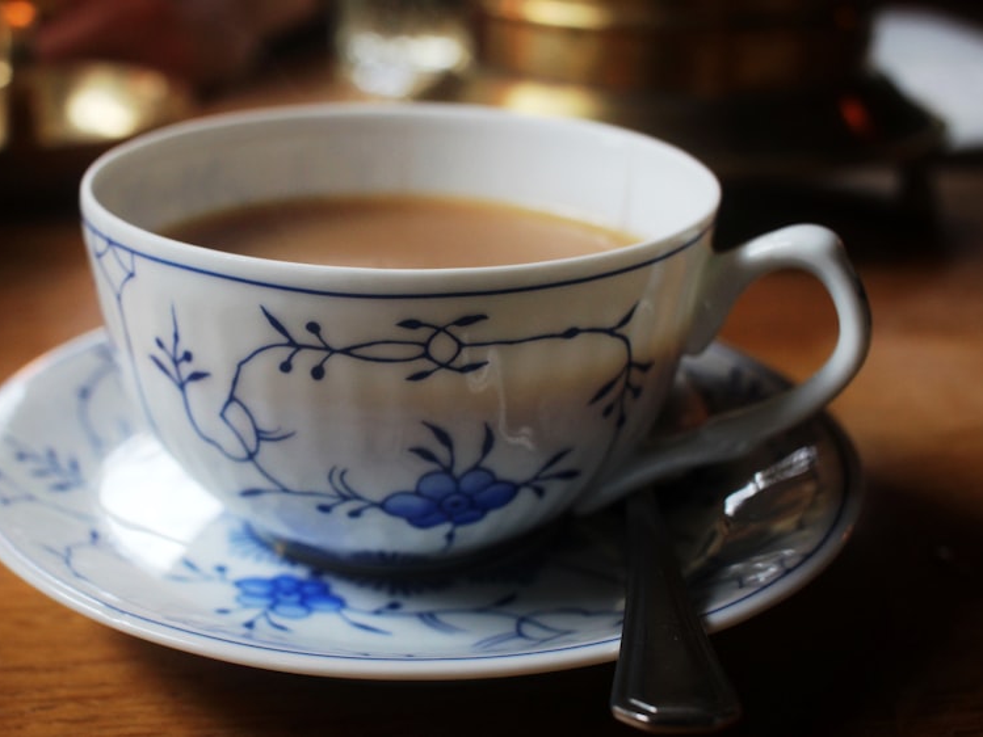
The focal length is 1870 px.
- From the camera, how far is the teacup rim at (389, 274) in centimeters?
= 28.1
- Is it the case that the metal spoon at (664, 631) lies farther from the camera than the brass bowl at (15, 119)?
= no
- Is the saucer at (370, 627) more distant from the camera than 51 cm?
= no
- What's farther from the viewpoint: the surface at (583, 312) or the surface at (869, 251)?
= surface at (869, 251)
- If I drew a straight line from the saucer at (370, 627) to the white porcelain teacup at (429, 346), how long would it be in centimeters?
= 4.9
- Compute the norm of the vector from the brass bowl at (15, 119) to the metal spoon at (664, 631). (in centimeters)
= 34.4
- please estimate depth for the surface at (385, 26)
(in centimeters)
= 68.7
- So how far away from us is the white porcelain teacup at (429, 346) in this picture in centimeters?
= 28.7
